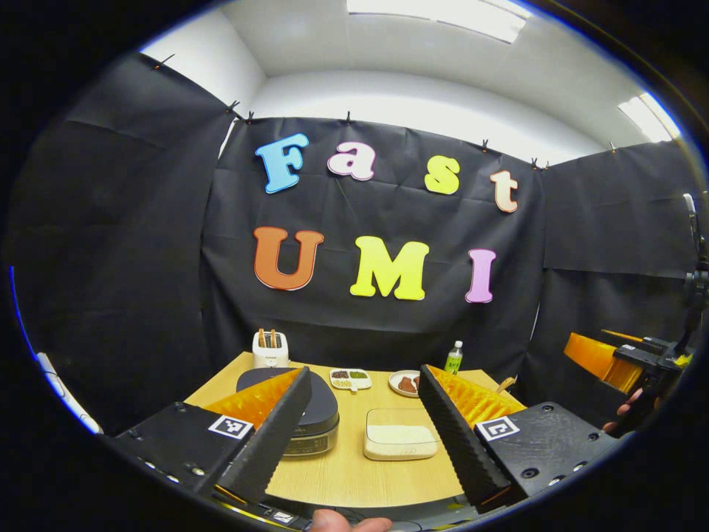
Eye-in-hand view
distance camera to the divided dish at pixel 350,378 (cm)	77.5
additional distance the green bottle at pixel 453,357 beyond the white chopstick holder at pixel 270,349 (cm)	11.5
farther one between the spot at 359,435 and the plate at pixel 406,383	plate at pixel 406,383
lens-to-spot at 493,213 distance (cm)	98.7
